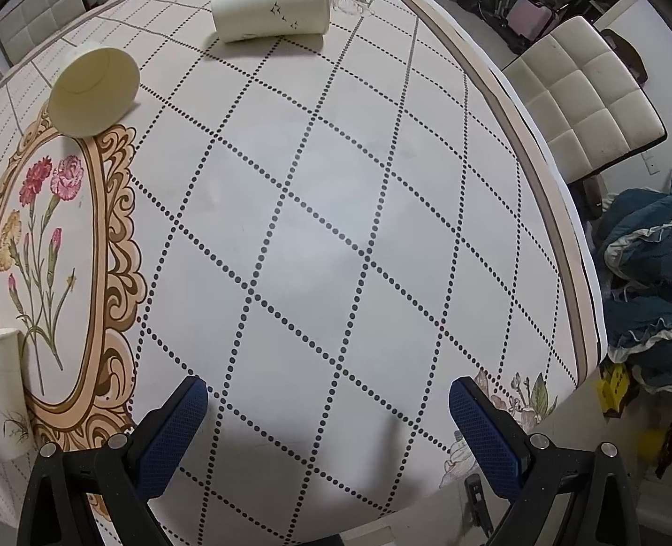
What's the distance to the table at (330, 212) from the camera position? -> 6.6 in
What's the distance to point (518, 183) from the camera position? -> 8.0 in
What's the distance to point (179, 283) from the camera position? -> 5.7 in
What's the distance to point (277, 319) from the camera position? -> 6.0 in
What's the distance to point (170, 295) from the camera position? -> 5.7 in
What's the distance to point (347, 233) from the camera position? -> 6.6 in
